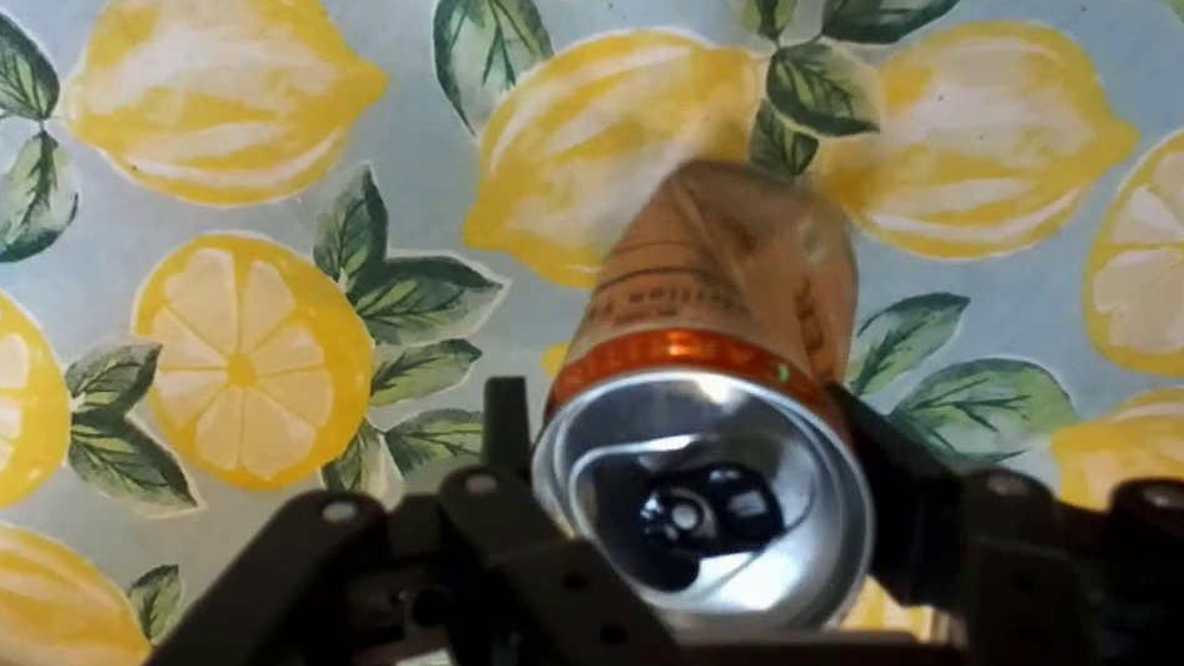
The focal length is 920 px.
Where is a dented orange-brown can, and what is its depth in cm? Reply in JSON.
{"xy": [696, 471], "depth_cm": 14.3}
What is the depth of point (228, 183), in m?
0.269
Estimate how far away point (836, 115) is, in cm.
26.2
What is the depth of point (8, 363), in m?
0.285
